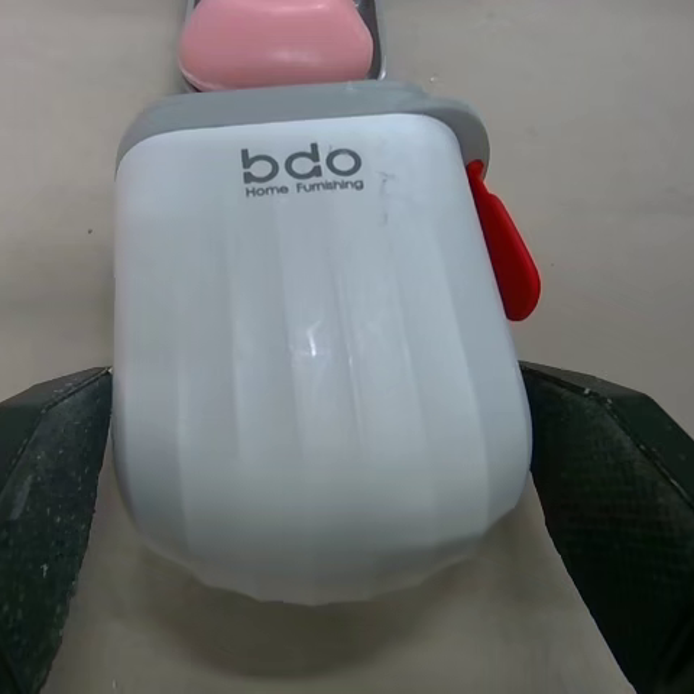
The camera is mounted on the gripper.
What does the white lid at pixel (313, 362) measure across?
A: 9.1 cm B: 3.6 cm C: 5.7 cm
C: 5.7 cm
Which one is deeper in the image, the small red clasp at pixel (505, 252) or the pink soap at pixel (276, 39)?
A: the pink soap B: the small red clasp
A: the pink soap
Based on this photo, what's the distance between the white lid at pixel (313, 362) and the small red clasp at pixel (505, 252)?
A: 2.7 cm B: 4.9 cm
B: 4.9 cm
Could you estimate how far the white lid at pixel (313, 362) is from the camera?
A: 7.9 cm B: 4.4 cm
A: 7.9 cm
